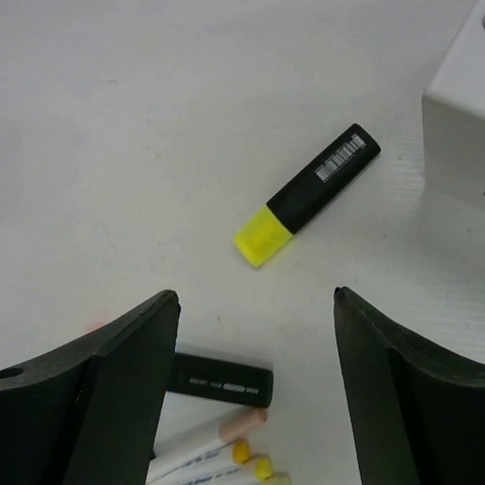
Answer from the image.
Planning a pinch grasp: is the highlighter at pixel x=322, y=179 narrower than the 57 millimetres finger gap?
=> Yes
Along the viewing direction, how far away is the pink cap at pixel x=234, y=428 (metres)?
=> I'd estimate 0.257 metres.
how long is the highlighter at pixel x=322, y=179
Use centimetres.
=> close to 10.2 centimetres
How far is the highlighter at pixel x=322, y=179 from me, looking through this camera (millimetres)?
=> Depth: 234 millimetres.
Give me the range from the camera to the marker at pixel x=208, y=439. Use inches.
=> Roughly 10.4 inches from the viewpoint.
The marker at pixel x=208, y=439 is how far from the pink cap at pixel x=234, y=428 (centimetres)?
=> roughly 2.2 centimetres
